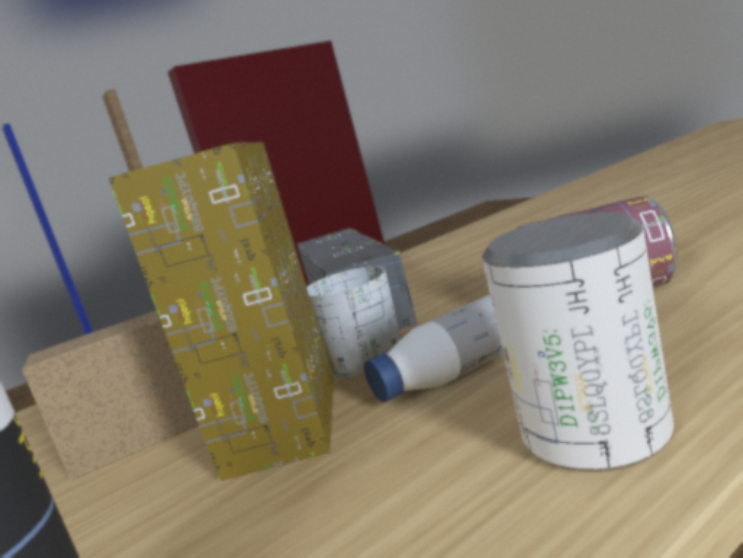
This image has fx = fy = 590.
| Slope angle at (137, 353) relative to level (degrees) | 90 |
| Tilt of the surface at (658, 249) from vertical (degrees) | 4 |
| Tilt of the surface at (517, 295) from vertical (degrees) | 0 |
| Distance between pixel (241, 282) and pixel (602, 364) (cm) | 19.4 |
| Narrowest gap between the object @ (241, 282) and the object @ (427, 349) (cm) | 2.9 |
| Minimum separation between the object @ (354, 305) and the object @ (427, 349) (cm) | 4.0 |
